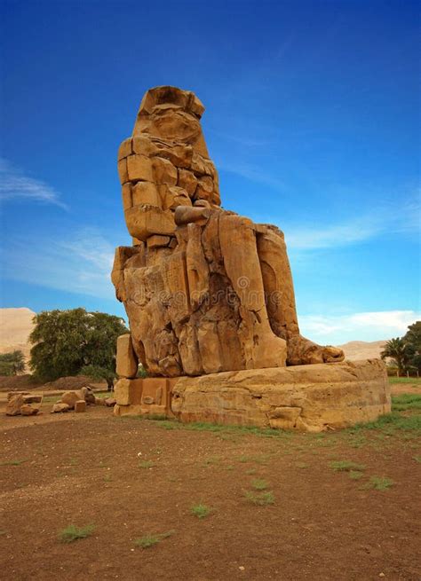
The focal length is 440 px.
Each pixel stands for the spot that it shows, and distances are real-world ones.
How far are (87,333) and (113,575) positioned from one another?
84.4ft

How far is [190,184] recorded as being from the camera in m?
11.9

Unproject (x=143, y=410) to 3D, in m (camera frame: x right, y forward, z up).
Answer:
(-1.51, 9.94, -2.69)

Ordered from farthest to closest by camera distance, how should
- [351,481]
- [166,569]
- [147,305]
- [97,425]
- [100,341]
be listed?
1. [100,341]
2. [147,305]
3. [97,425]
4. [351,481]
5. [166,569]

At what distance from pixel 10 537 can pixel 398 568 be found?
2.60m

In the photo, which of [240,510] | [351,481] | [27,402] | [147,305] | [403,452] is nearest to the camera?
[240,510]

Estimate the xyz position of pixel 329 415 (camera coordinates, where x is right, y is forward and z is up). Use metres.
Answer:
(1.72, 6.43, -1.82)

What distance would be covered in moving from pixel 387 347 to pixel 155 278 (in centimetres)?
2385

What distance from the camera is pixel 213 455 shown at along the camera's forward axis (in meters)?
5.41

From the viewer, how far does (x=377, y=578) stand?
2434 mm

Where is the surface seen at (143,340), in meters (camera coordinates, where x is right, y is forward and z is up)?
(-1.57, 10.34, -1.16)

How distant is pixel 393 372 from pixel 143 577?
30702 mm

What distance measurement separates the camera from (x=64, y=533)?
3115mm

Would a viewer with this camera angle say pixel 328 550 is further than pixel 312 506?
No

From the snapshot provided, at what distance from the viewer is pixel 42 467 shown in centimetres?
538

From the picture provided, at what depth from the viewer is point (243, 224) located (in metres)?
8.23

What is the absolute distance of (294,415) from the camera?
6547 mm

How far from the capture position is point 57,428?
7949 mm

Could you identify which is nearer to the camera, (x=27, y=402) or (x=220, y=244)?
(x=220, y=244)

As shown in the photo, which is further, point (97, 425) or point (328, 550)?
point (97, 425)

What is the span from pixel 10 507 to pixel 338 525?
2.78m

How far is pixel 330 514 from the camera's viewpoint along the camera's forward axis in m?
3.35

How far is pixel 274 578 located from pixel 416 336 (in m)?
30.6
